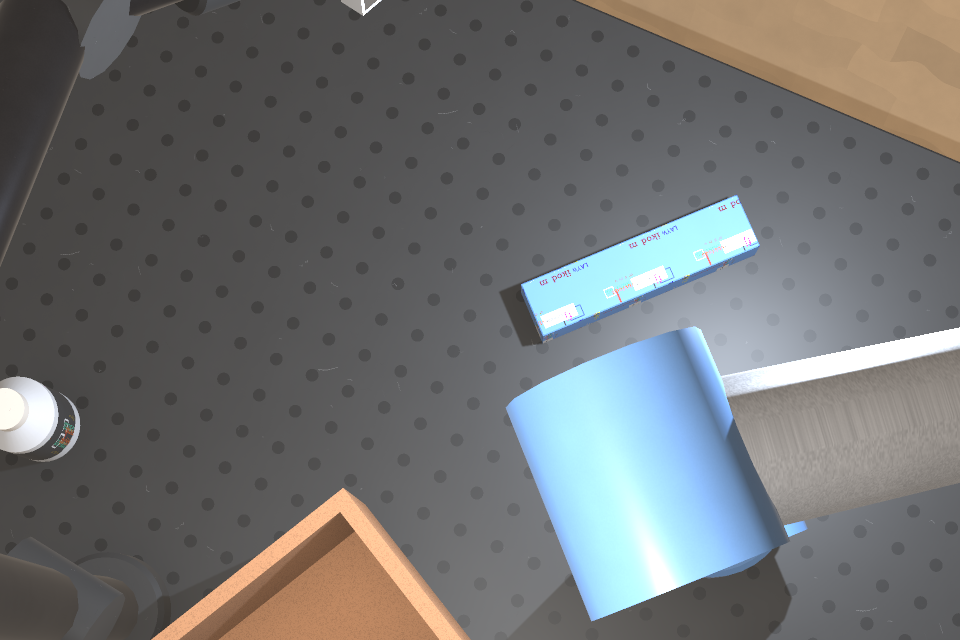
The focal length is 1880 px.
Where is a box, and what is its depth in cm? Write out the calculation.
Position in the image: (639, 268)
Edges: (530, 314), (749, 223)
Size in pixels = √((749 - 530)² + (314 - 223)²) = 237 px
Physical size ≈ 18.1 cm
Depth = focal length · physical size / size in pixels = 1880 · 18.1 / 237 = 143.6 cm
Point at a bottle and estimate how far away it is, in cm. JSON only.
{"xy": [36, 420], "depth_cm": 136.3}
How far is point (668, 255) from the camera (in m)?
1.425
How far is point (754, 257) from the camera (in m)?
1.461
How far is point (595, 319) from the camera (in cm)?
144.5
